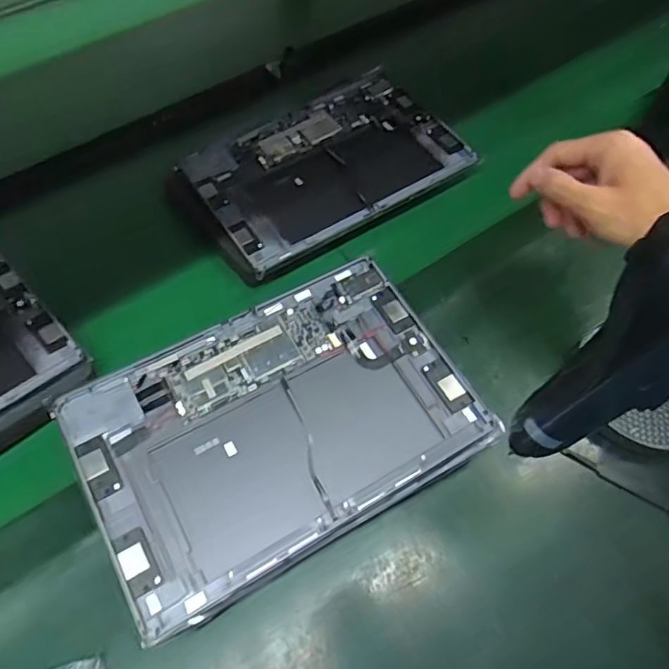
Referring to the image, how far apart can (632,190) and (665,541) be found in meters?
0.256

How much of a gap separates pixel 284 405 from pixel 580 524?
24.3 centimetres

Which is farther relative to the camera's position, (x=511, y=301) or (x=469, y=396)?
(x=511, y=301)

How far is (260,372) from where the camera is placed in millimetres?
396

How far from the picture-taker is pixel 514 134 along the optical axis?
0.951 m

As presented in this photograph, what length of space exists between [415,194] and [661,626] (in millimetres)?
399

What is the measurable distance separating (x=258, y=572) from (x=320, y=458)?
8.0cm

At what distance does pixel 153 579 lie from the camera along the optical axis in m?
0.330

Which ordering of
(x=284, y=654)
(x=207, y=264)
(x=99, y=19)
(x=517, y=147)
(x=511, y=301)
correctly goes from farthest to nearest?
(x=517, y=147)
(x=99, y=19)
(x=511, y=301)
(x=207, y=264)
(x=284, y=654)

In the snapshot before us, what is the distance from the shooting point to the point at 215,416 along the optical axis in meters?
0.380

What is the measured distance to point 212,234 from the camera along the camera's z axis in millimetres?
514

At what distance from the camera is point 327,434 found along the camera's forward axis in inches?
15.02

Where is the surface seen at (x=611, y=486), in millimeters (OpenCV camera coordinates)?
(211, 116, 422)

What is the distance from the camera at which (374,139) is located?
567mm

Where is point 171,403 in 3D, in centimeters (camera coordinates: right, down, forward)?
(-11.2, 4.7, 38.2)

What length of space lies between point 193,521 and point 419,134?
1.409 feet

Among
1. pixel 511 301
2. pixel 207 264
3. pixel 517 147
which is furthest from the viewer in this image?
pixel 517 147

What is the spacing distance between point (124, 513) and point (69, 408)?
8.3 centimetres

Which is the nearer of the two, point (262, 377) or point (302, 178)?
point (262, 377)

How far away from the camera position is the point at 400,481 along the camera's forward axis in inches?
14.38

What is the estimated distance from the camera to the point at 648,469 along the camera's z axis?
42.6 cm

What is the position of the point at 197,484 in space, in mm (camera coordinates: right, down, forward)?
(-89, 97, 360)

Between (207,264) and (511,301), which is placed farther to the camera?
(511,301)
